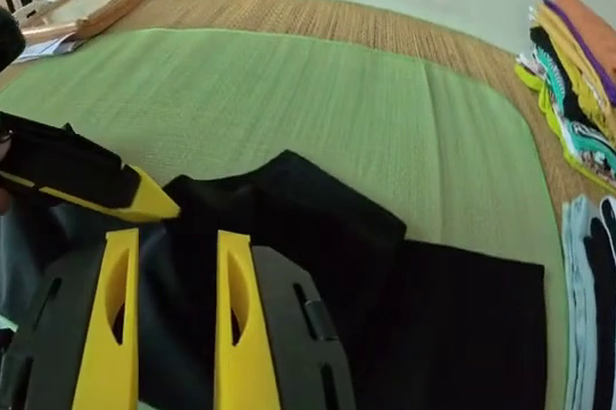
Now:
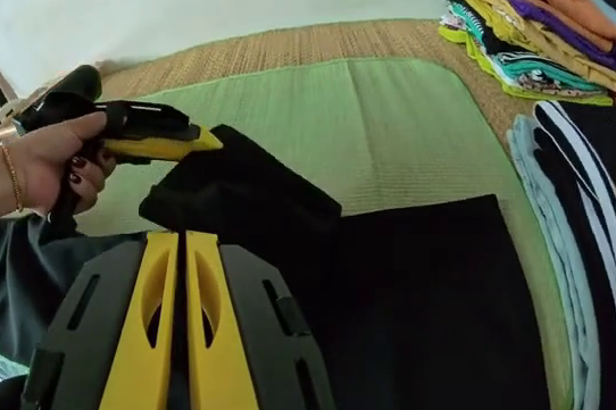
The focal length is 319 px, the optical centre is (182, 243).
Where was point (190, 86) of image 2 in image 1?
[247, 33]
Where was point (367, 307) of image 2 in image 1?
[414, 352]
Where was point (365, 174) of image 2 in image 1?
[432, 199]
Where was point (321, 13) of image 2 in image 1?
[402, 2]
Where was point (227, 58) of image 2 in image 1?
[293, 14]
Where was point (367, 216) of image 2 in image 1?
[428, 246]
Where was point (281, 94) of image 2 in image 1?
[351, 75]
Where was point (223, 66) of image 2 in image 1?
[287, 21]
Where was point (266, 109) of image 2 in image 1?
[334, 87]
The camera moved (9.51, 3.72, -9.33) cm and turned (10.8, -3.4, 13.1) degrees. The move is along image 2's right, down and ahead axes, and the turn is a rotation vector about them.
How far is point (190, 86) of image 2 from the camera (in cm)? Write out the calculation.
Same point in image 1: (247, 33)
Lens distortion: too large to triangulate
Depth by eye ≈ 103.3 cm
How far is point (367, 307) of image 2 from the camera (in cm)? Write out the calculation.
Same point in image 1: (414, 352)
Lens distortion: too large to triangulate
Depth by eye ≈ 37.4 cm
